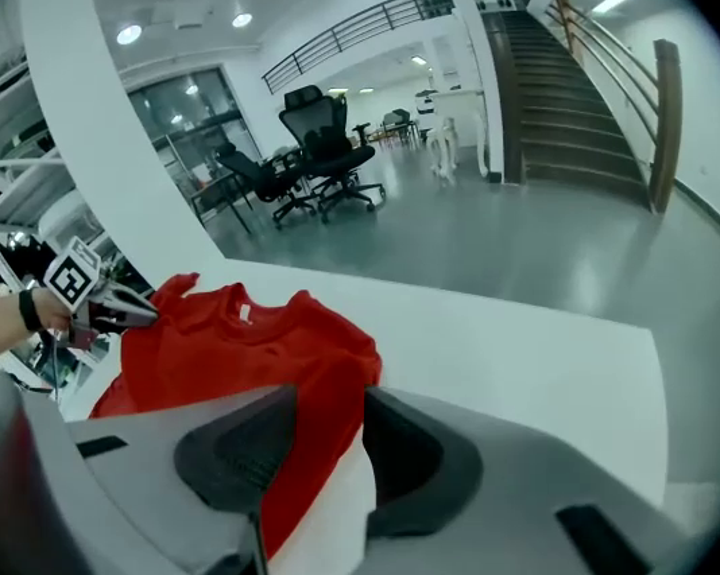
Of the two, the point at x=278, y=98 and the point at x=162, y=403, which is closest to the camera?
the point at x=162, y=403
Quick one: depth of the point at x=332, y=182 in metres? Roughly is fine.
2.3m
Please compute the straight-line distance between the point at x=368, y=174 and the point at x=483, y=393. Use metres. Roughly is fine.
2.9m
Out of the point at x=483, y=393 and the point at x=368, y=174, which is closer in?
the point at x=483, y=393
What's the camera depth reading for the point at x=259, y=105 in metres? Roughly is fine.
4.3m
What is the Euclidean distance between the point at x=162, y=403 and the point at x=322, y=326 in metres? Roughly is fine.
0.2m
Roughly how far is the point at x=278, y=98 from the point at x=259, y=105 in the actual scene in metres? Roughly is fine.
0.6m
